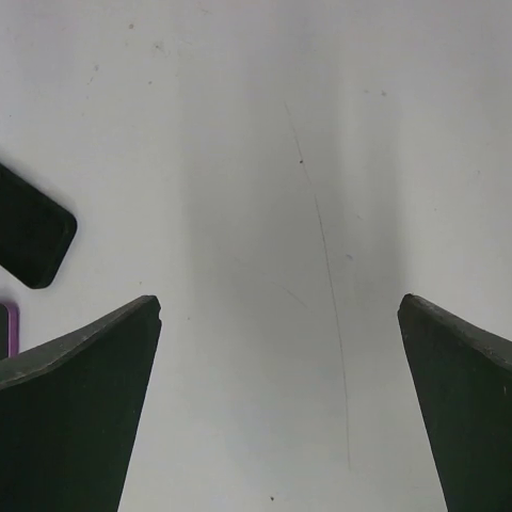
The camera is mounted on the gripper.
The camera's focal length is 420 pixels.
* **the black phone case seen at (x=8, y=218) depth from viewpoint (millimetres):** 387
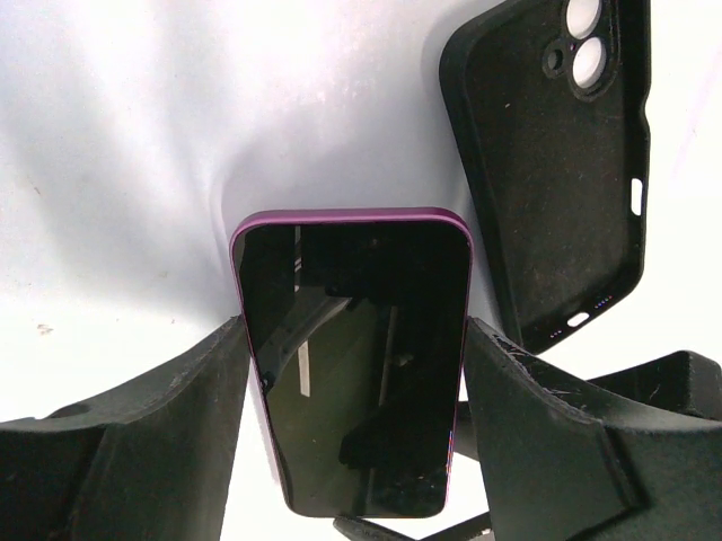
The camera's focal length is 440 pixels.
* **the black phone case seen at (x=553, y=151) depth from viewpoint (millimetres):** 162
